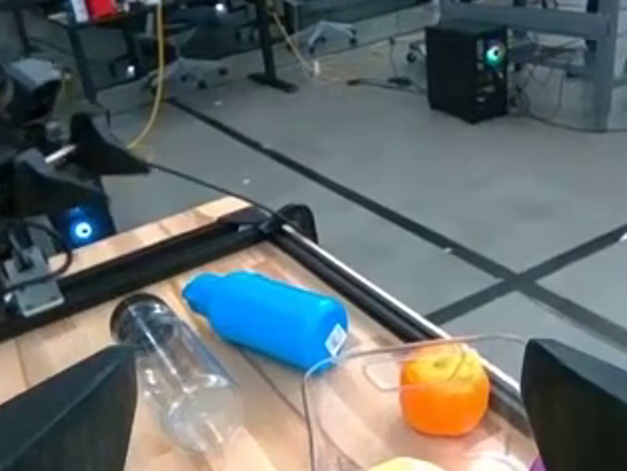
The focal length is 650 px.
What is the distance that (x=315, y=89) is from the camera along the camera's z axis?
441.0 cm

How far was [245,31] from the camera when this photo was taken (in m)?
4.524

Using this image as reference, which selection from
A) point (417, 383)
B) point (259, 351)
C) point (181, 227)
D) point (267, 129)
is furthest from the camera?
point (267, 129)

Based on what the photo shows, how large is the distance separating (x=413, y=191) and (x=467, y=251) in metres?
0.564

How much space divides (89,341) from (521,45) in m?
3.089

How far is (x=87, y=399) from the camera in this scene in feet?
0.273

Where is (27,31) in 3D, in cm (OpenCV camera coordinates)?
(-165.1, -117.4, 373.8)

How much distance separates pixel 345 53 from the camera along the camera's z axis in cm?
487.0

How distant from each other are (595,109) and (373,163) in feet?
3.402

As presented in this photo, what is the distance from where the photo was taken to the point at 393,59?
459.7 centimetres

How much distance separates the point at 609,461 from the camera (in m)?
0.084

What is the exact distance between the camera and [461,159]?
309.4cm

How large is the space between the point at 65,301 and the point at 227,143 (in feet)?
9.578

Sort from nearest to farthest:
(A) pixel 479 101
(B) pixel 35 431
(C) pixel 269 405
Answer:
1. (B) pixel 35 431
2. (C) pixel 269 405
3. (A) pixel 479 101

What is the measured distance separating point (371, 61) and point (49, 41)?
2116 millimetres

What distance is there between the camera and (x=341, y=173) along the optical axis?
3.119m

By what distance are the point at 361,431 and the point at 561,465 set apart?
47.9 centimetres

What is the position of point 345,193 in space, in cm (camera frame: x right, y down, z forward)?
(13.8, -18.3, 293.2)

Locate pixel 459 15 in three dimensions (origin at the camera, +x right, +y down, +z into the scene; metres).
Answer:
(0.741, -1.119, 3.434)

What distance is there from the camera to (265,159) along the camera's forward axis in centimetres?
336.3

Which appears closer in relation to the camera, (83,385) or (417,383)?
(83,385)

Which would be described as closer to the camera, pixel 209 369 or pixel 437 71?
pixel 209 369

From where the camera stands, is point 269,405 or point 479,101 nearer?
point 269,405
